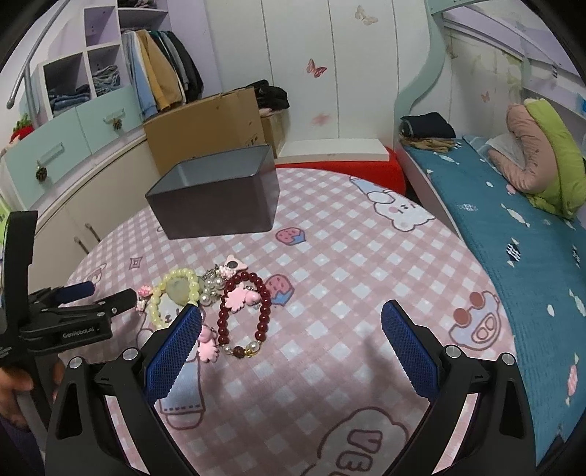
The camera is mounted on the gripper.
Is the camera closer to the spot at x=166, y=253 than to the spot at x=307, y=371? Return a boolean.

false

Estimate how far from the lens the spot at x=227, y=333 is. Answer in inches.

From where the picture was taken, the spot at x=227, y=333 is about 6.4 in away.

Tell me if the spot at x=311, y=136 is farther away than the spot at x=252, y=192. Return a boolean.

true

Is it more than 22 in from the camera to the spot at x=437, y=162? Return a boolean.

true

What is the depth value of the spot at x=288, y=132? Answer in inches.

The distance from the camera to the spot at x=288, y=132 is 56.2 in.

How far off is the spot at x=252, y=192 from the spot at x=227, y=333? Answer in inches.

The distance separating the spot at x=227, y=333 and the spot at x=252, y=192 is roughly 5.1 in.

